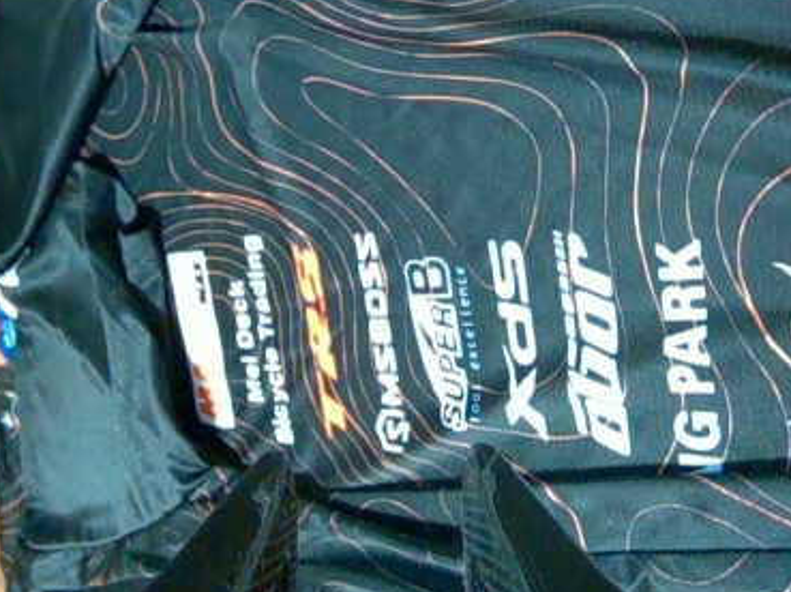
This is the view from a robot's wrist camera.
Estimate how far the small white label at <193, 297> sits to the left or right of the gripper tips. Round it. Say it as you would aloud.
left: nine centimetres
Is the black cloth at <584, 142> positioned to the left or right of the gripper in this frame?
right
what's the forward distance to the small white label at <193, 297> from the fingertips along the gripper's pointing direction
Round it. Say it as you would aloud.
twenty-two centimetres
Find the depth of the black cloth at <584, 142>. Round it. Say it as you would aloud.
twenty-one centimetres
